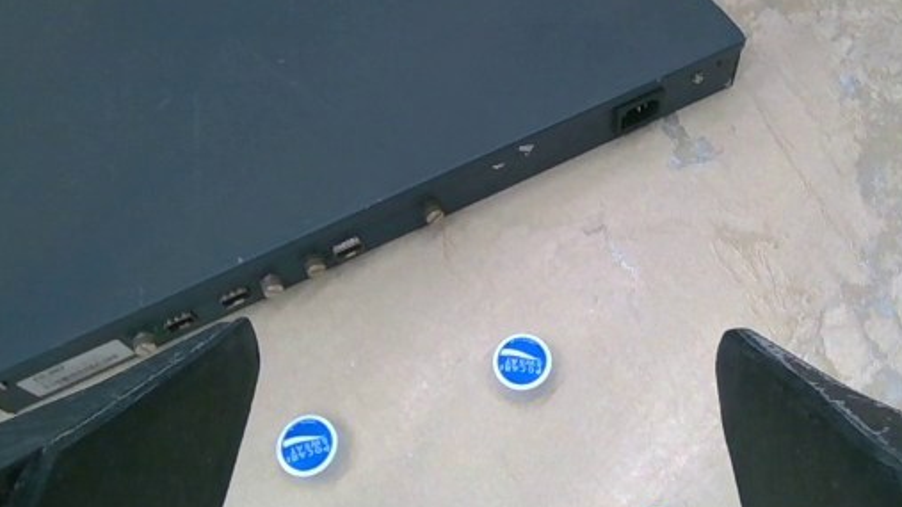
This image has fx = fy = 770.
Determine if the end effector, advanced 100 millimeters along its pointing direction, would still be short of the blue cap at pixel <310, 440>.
No
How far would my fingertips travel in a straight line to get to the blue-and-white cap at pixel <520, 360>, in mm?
Roughly 234 millimeters.
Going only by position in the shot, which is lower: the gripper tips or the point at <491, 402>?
The point at <491, 402> is lower in the shot.
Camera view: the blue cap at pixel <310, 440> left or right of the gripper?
left
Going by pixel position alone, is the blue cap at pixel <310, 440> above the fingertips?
No.
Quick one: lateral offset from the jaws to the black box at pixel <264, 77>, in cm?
Just about 14.1 centimeters left.
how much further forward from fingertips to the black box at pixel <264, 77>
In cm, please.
27.2 centimeters.
